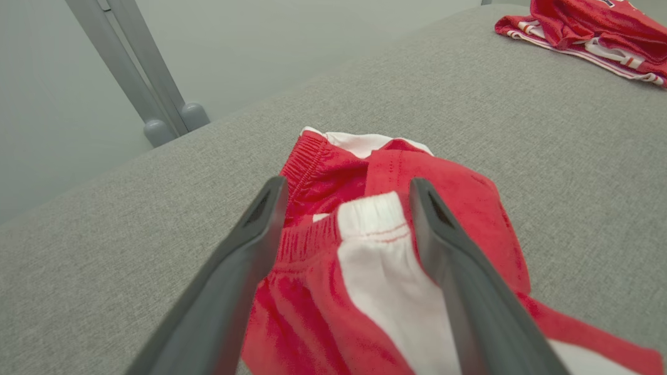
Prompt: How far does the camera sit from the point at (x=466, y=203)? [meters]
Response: The point at (x=466, y=203) sits about 0.143m away.

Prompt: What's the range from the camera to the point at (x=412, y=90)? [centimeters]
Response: About 30.7cm from the camera.

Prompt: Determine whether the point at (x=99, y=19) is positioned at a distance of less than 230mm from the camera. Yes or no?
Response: no

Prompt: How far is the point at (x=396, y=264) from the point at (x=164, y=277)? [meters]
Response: approx 0.165m

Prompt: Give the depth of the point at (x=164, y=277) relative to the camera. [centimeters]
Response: Looks like 19.2cm.

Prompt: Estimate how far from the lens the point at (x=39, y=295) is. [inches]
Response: The depth is 7.6in.

